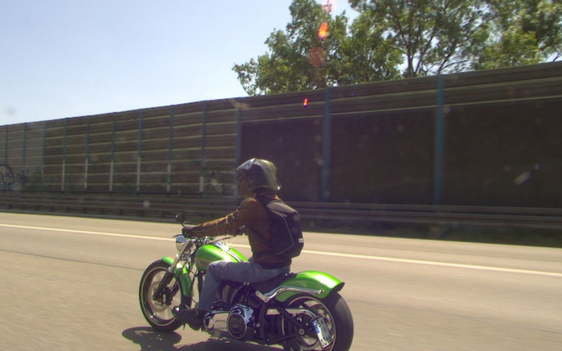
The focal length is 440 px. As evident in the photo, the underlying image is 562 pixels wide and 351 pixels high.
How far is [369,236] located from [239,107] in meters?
8.42

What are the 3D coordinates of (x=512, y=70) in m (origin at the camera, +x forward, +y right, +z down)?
(13.17, 6.92, -3.02)

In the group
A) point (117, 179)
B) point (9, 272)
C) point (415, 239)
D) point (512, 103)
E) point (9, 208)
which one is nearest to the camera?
point (9, 272)

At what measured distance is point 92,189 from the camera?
909 inches

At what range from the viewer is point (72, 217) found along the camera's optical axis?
63.3 feet

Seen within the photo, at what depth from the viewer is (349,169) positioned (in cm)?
1561

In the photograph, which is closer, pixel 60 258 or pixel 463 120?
pixel 60 258

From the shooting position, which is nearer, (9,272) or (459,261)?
(9,272)

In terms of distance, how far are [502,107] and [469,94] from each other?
103 centimetres

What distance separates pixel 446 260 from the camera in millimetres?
8604

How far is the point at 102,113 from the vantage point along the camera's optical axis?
22.8 m

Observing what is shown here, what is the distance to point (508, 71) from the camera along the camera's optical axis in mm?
13221

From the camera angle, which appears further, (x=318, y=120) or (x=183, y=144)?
(x=183, y=144)

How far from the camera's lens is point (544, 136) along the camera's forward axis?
1261 cm

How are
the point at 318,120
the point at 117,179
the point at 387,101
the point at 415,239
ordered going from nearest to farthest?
the point at 415,239, the point at 387,101, the point at 318,120, the point at 117,179

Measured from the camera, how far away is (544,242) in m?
11.2

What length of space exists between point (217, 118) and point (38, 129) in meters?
13.5

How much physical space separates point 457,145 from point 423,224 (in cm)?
272

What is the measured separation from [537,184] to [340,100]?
22.3 ft

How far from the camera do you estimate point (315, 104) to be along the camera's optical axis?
1654 centimetres

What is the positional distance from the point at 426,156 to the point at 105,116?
1645 cm

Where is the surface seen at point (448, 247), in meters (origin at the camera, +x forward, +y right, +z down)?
(10.55, 4.02, 1.66)

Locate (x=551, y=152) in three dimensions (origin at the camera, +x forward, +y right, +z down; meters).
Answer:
(12.49, 7.68, -0.63)
